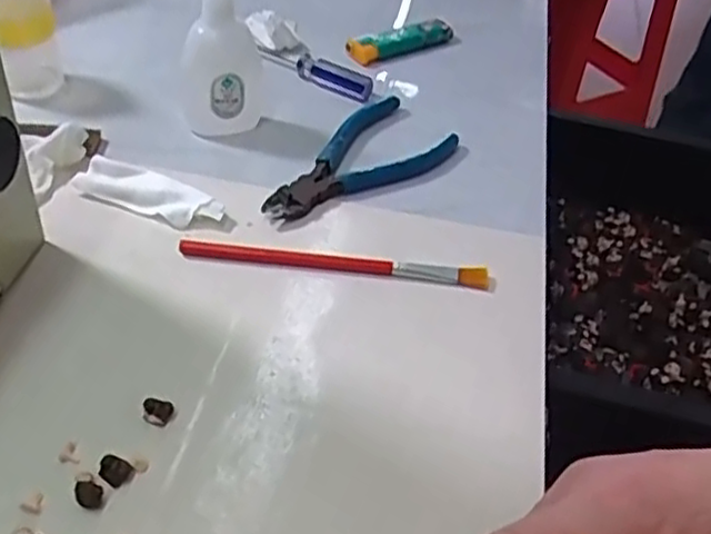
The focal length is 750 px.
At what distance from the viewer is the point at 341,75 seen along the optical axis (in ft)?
1.521

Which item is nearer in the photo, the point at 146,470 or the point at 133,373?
the point at 146,470

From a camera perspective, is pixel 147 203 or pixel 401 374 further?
pixel 147 203

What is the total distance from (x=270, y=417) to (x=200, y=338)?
0.161 ft

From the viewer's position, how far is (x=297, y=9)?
0.851 metres

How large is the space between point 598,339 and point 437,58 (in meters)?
0.349

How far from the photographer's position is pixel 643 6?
1413 millimetres

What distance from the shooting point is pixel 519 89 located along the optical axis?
48.3cm

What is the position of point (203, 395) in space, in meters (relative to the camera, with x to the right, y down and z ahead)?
(-0.059, 0.050, 0.295)

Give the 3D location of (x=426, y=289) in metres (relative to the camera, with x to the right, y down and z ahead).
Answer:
(0.033, 0.011, 0.349)

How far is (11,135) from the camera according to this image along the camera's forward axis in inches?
10.82

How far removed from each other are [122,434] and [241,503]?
0.053 m

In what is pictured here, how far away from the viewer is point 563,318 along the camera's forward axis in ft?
2.426

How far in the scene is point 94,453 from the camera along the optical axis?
10.78 inches

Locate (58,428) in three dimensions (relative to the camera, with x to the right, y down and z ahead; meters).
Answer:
(-0.111, 0.060, 0.282)

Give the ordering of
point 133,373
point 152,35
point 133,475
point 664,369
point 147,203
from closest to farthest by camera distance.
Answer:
point 133,475 → point 133,373 → point 147,203 → point 152,35 → point 664,369

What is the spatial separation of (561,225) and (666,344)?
16.7 centimetres

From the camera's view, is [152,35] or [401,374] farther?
[152,35]

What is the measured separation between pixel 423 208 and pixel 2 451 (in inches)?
8.84

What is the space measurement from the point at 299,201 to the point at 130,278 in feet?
0.296

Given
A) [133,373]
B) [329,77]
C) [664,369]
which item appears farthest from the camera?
[664,369]

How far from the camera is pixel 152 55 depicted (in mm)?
498

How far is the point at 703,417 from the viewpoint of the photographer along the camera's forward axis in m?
0.535
